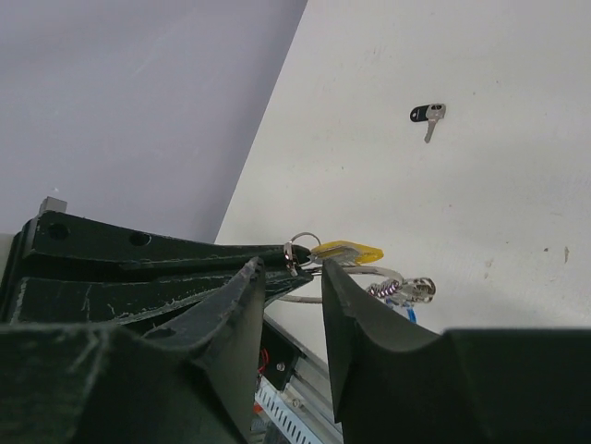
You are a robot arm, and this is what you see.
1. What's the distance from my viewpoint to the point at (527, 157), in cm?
37.8 centimetres.
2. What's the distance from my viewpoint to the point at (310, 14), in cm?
76.0 centimetres.
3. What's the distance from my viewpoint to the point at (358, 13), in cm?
64.5 centimetres.
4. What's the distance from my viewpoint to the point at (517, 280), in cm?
35.4 centimetres.
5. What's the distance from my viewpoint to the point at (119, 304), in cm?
15.1 centimetres.
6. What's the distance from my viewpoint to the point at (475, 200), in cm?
40.6 centimetres.
